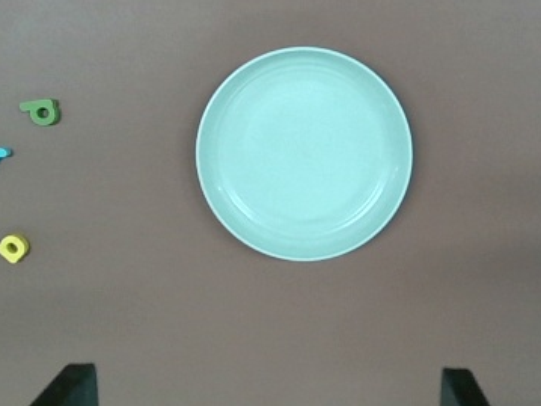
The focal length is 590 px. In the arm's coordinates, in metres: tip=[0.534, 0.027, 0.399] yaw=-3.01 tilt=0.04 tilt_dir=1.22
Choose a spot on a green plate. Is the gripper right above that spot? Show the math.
Green plate: pixel (303, 154)
Spot straight below the gripper: (305, 166)
Gap right in the image: about -0.002 m
Gap up in the image: about 0.011 m
Image right, in the arm's axes = (cos(yaw), sin(yaw)) = (cos(-3.01), sin(-3.01)) = (-0.991, -0.131)
Image up, in the arm's axes = (-sin(yaw), cos(yaw)) = (0.131, -0.991)
Move = gap right * image right + gap up * image up = -0.002 * (-0.991, -0.131) + 0.011 * (0.131, -0.991) = (0.003, -0.011) m
Goal = tip + move = (0.534, 0.027) + (0.003, -0.011) = (0.537, 0.016) m
Distance to move = sqrt(0.003^2 + (-0.011)^2) = 0.011 m
Lined up (within 0.02 m)? 0.011 < 0.02, so yes
